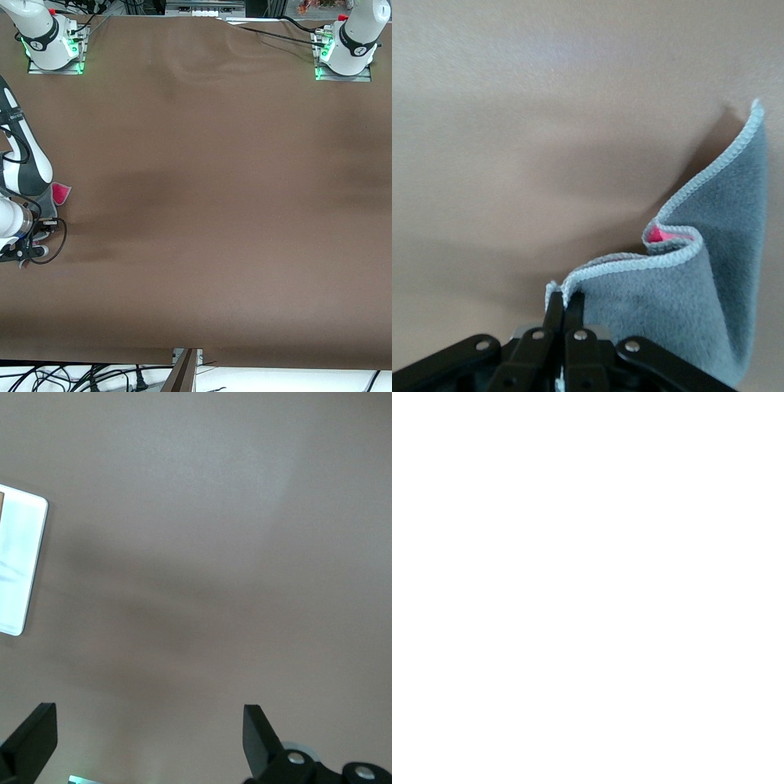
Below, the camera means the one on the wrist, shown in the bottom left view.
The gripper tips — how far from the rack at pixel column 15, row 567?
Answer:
Something like 0.435 metres.
